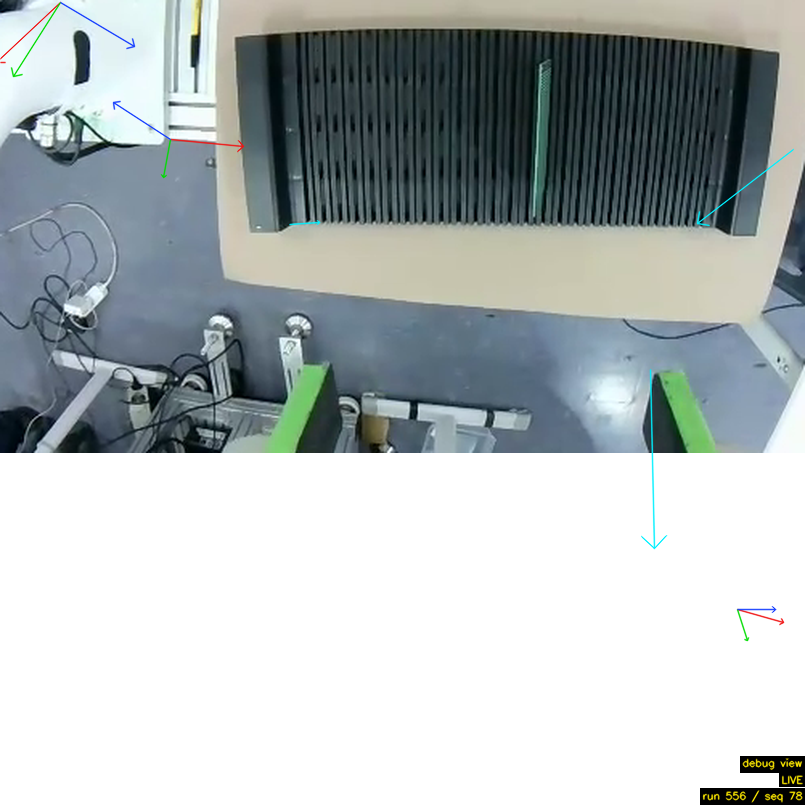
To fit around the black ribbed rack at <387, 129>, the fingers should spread 18 centimetres.
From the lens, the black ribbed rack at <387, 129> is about 50 centimetres away.
